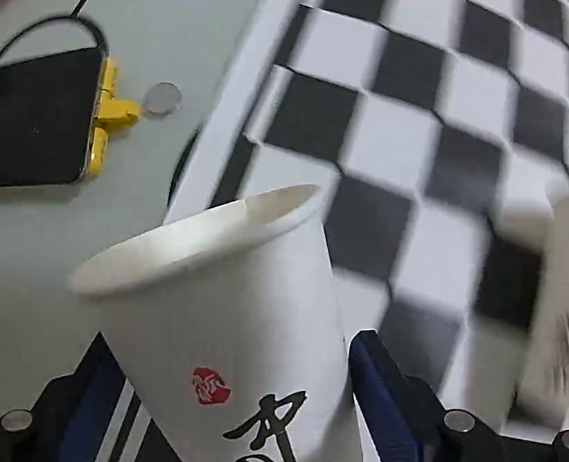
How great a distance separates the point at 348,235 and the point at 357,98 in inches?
2.64

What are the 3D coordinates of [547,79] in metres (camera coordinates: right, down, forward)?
(0.151, -0.083, 0.196)

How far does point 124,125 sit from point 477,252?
17.8cm

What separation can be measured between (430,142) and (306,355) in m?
0.139

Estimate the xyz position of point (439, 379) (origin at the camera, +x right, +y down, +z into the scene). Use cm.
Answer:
(6.9, 6.4, 17.0)

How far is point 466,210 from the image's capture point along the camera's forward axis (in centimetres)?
18.4

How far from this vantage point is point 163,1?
0.215 meters

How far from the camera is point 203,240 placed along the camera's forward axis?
12.3 centimetres

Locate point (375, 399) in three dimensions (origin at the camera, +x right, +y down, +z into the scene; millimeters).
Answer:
(22, 40, 95)

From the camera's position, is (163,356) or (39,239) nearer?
(163,356)

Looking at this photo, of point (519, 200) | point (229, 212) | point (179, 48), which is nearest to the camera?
point (229, 212)

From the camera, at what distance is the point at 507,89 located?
7.67 inches

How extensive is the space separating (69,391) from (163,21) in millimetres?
203

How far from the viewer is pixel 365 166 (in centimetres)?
18.9

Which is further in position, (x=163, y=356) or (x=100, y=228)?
(x=100, y=228)

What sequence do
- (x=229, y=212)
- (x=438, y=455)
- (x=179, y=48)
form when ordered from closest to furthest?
(x=438, y=455)
(x=229, y=212)
(x=179, y=48)

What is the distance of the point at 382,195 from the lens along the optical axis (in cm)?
18.6

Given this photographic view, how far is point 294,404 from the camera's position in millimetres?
88

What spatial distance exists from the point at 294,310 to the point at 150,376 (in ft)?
0.112

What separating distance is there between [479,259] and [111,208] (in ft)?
0.570

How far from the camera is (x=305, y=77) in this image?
199 mm

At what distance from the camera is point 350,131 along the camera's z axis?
0.193 m

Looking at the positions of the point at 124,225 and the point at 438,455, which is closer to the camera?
the point at 438,455
